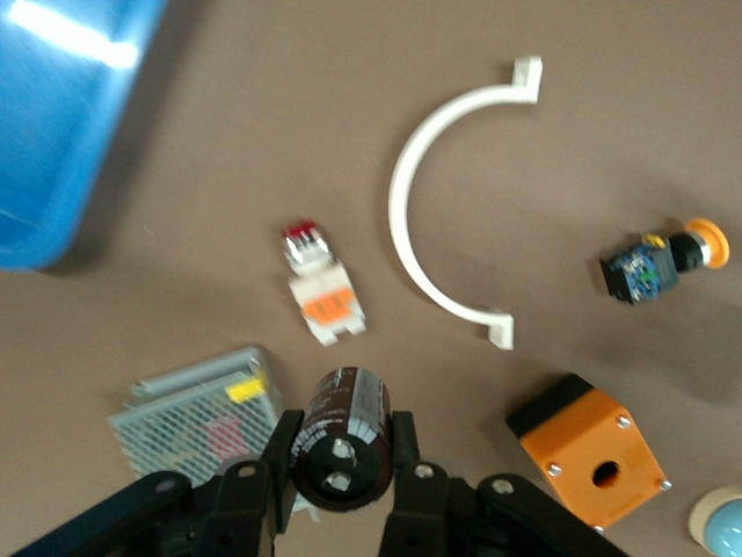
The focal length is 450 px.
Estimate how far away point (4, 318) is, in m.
0.300
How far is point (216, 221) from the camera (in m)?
0.304
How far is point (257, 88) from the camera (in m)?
0.290
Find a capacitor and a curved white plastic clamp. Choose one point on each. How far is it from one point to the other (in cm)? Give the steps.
Capacitor: pixel (341, 451), depth: about 13.1 cm
Curved white plastic clamp: pixel (522, 92), depth: about 28.7 cm
Gap in the image plane: about 20.1 cm
Depth gap = 28.7 - 13.1 = 15.6 cm
Distance = sqrt(gap in the image plane^2 + depth gap^2) = sqrt(20.1^2 + 15.6^2) = 25.4 cm
